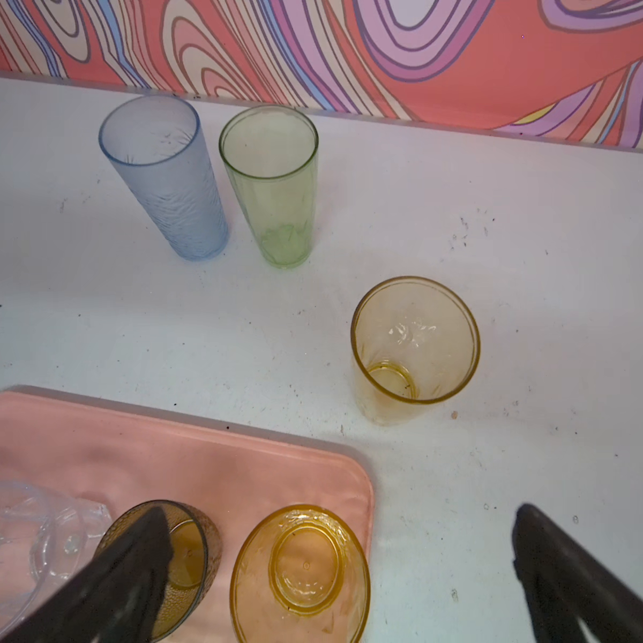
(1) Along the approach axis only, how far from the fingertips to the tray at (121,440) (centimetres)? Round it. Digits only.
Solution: 19
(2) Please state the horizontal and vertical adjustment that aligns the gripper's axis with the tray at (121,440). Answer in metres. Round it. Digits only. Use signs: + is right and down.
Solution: (-0.19, 0.16)
